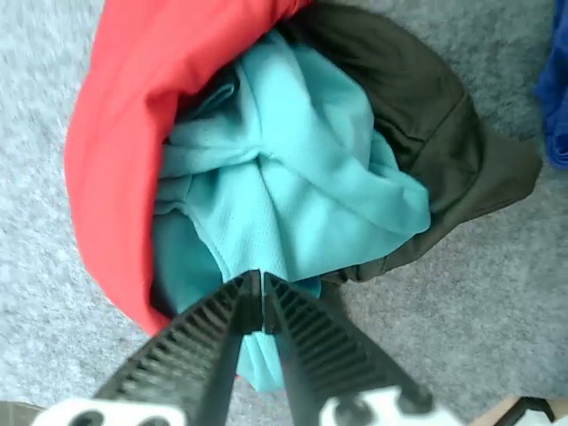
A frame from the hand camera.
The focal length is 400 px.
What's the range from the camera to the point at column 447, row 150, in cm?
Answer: Depth: 21.2 cm.
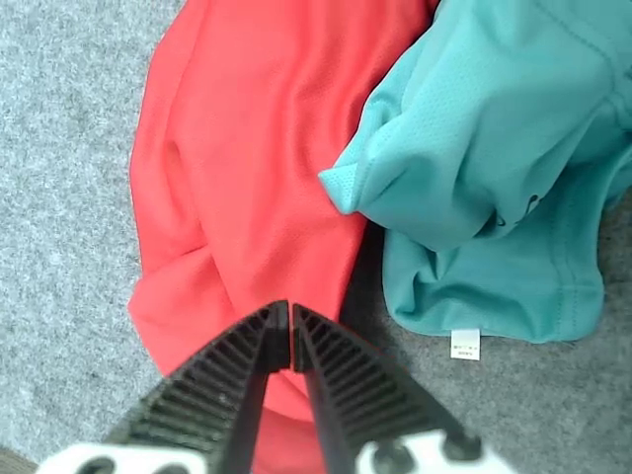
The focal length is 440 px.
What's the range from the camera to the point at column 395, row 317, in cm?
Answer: Depth: 22.1 cm.
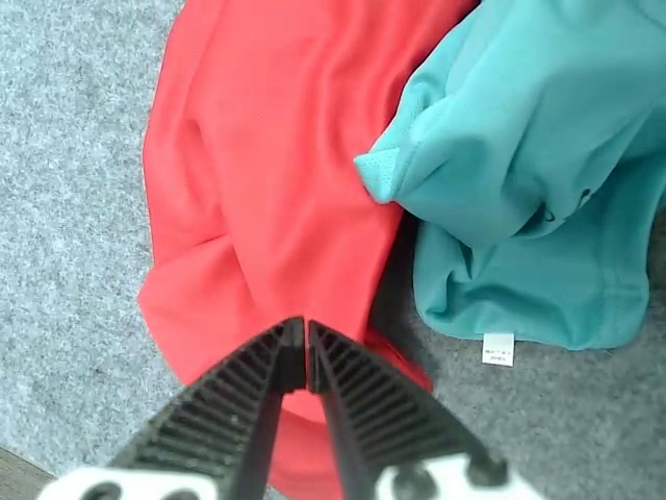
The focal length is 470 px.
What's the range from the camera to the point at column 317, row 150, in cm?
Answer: Depth: 18.9 cm.
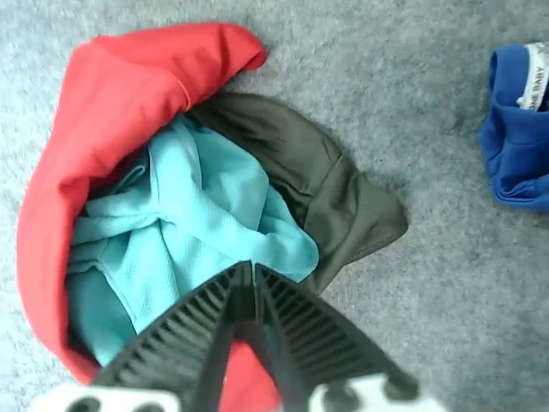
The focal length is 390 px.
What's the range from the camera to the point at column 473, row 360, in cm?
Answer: Depth: 25.3 cm.
